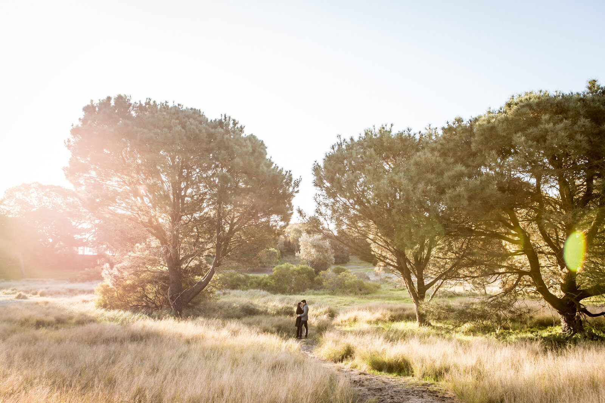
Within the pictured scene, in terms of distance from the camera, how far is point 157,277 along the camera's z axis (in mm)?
14094

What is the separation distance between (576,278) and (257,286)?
1102 inches

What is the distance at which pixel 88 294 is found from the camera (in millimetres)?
22766

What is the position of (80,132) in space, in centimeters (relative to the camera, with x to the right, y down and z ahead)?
(-980, -303, 1195)

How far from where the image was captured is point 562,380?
162 inches

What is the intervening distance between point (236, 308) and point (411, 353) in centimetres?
1193

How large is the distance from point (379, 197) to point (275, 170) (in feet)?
22.1

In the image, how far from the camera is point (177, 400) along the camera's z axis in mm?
3773

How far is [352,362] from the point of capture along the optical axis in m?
6.74

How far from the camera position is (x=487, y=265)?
7707 mm

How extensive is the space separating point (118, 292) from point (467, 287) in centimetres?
3126

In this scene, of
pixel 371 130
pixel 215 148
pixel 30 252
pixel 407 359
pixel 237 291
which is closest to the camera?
pixel 407 359

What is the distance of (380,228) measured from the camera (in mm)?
8828

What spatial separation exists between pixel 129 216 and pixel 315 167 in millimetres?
8929

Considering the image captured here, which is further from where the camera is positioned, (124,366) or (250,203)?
(250,203)

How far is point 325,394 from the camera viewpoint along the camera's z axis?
4.46 m

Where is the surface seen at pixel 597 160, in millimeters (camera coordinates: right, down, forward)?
(6745, -943, 6199)

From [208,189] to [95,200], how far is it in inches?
179

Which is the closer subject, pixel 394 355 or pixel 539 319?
pixel 394 355

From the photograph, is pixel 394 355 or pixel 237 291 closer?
pixel 394 355

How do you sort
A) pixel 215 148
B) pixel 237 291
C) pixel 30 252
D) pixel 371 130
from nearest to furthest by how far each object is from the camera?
pixel 371 130, pixel 215 148, pixel 237 291, pixel 30 252

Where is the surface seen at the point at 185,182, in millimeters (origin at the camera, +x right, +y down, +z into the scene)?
(-5518, -912, 12812)

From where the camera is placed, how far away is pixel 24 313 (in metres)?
10.5
